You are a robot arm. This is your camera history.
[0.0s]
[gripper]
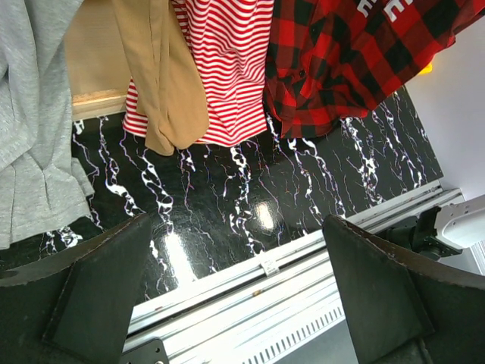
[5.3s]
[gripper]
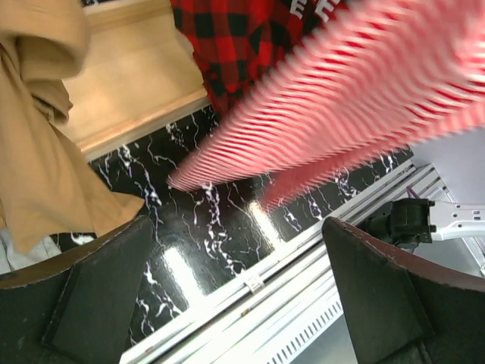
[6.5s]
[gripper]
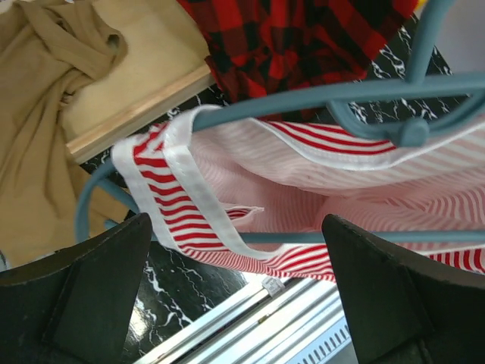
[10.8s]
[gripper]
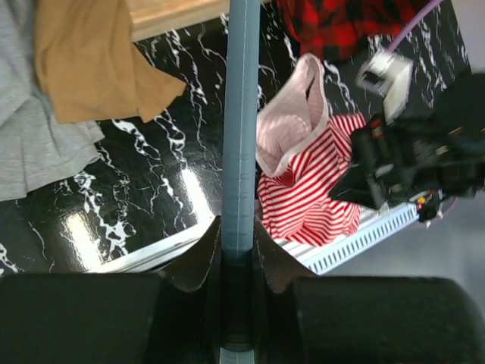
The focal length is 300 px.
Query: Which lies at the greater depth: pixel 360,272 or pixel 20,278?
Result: pixel 360,272
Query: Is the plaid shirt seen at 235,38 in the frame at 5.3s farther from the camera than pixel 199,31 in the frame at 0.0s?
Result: yes
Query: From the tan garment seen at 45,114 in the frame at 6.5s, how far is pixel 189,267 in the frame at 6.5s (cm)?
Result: 29.5
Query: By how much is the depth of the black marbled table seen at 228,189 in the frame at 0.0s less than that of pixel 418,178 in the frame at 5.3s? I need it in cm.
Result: 24.0
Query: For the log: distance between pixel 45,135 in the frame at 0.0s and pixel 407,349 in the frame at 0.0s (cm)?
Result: 46.0
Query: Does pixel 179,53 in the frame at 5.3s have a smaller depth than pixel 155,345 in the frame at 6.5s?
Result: no
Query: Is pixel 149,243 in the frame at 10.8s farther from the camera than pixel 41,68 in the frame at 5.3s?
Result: yes
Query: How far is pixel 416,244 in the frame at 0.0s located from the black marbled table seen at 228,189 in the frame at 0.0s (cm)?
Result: 36.6
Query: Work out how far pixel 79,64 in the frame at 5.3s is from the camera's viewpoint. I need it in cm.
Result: 29.5
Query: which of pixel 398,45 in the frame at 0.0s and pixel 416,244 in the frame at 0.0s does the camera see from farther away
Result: pixel 416,244 in the frame at 0.0s
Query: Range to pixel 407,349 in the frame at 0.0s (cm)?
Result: 8.0
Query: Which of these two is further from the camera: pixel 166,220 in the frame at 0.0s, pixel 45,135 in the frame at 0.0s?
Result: pixel 166,220 in the frame at 0.0s
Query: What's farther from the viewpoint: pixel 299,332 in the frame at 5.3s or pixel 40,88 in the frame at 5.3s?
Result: pixel 299,332 in the frame at 5.3s
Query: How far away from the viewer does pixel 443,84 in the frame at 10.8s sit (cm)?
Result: 66.4
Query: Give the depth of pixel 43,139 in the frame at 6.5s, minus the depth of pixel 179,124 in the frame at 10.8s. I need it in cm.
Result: -7.7
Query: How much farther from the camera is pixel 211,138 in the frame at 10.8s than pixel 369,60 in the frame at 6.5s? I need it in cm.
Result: 8.8
